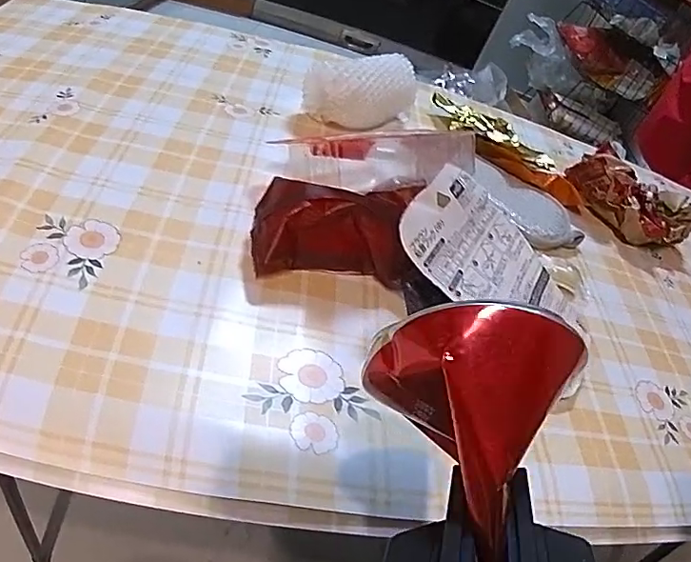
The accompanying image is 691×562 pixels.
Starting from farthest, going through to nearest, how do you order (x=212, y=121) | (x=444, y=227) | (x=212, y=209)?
(x=212, y=121)
(x=212, y=209)
(x=444, y=227)

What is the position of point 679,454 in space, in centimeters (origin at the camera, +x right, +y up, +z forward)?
(23.8, -12.6, 36.1)

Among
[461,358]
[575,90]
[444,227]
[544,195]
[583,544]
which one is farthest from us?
[575,90]

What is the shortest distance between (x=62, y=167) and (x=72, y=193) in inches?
1.43

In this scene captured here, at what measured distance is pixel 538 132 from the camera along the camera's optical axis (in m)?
0.739

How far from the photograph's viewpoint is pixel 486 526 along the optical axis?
0.090 m

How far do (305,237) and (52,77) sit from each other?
33.8 cm

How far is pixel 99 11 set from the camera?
63.9 cm

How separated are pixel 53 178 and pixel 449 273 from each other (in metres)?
0.295

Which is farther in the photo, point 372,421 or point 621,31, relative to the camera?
point 621,31

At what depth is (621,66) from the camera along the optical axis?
1476 millimetres

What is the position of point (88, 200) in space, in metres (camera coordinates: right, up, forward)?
(-0.185, 0.058, 0.387)

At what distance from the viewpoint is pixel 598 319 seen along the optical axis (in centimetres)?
45.6

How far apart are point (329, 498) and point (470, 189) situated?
0.235m

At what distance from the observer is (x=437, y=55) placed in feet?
7.093

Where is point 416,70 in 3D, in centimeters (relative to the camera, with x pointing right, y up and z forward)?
(24.7, 82.5, 219.2)

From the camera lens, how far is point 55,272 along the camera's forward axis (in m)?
0.332

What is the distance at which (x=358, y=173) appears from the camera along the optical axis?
1.293 ft

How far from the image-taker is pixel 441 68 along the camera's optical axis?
2.185 m

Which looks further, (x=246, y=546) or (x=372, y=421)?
(x=246, y=546)

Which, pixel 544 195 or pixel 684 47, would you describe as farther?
pixel 684 47

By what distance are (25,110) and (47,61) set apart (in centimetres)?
10.5

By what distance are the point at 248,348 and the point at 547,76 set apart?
5.308ft
